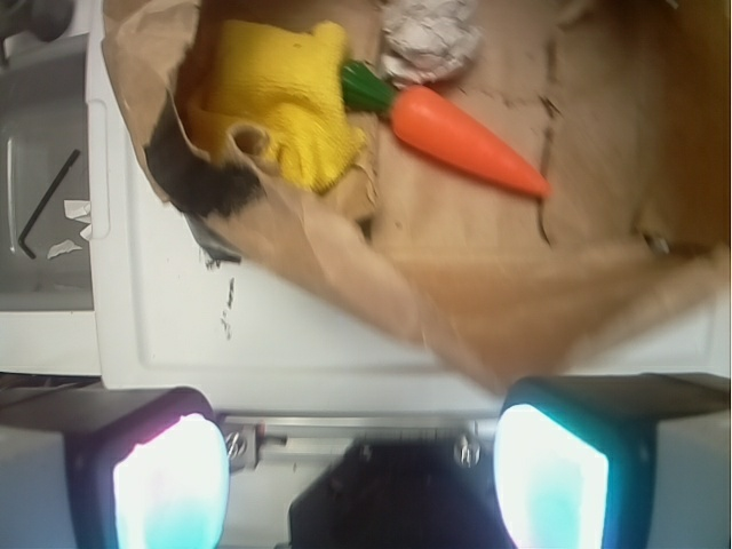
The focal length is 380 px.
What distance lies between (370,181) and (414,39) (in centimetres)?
7.5

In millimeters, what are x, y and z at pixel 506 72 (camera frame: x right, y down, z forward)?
(96, -126, 221)

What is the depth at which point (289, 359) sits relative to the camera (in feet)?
0.81

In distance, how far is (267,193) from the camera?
0.325ft

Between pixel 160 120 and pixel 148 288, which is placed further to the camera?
pixel 148 288

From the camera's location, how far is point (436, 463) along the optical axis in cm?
23.7

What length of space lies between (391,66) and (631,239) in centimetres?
17.5

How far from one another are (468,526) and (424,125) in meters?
0.24

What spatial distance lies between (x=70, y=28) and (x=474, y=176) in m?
0.31

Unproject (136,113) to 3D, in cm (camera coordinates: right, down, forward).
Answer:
(-6.2, -4.9, 10.6)

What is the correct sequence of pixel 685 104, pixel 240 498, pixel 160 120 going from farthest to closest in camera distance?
pixel 240 498, pixel 685 104, pixel 160 120

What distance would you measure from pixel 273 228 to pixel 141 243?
7.17 inches

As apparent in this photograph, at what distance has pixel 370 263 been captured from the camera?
3.85 inches

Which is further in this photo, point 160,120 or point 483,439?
point 483,439

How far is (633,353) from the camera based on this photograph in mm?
235

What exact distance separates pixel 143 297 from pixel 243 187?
19.1 cm

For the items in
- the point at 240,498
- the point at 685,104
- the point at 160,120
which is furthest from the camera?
the point at 240,498

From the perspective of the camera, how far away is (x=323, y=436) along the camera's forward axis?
257 mm

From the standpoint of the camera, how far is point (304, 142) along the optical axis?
7.65 inches

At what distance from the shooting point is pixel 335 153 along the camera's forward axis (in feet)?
0.67

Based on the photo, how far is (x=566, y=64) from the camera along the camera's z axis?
0.22 metres

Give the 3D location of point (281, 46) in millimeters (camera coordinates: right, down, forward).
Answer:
(-34, -122, 192)

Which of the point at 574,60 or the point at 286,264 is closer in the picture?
the point at 286,264
